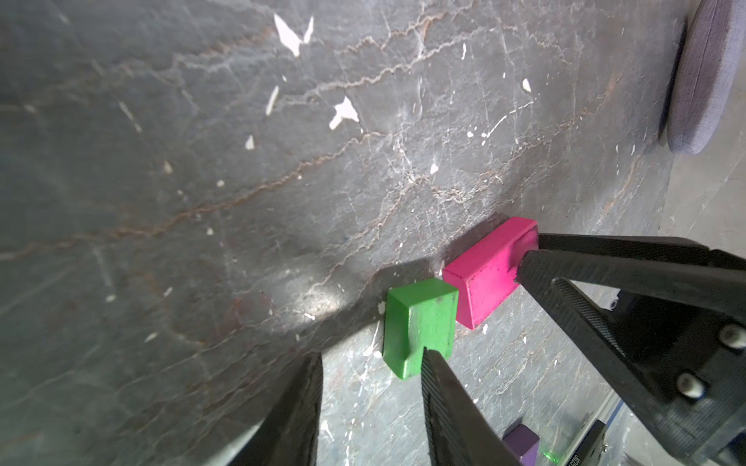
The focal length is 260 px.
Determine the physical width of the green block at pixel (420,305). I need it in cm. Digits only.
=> 3
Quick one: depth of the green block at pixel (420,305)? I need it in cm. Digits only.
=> 10
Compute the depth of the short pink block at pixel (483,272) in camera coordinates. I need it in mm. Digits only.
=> 117
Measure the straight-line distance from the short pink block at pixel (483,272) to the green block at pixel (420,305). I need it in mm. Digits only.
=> 37
